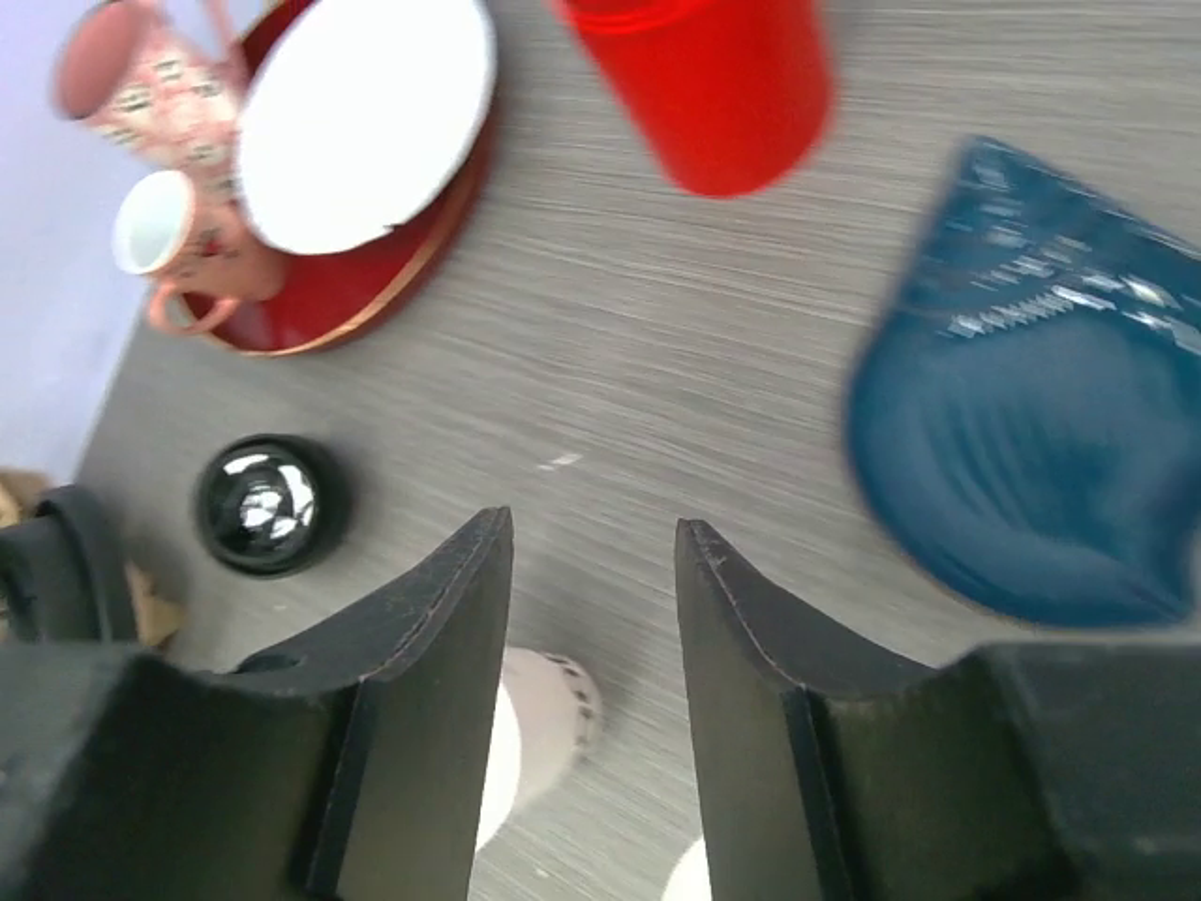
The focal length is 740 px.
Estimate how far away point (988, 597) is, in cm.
29.1
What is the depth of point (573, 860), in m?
0.37
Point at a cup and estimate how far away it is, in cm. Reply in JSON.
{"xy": [181, 239], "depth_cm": 44.8}
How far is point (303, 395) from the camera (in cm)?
50.9
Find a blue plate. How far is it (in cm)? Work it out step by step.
Position in the image: (1023, 404)
Edge pixels: (1023, 152), (1023, 618)
Apparent size = 618 - 152 = 466 px
Physical size ≈ 19.9 cm
Depth = focal length · physical size / apparent size = 740 · 19.9 / 466 = 31.6 cm
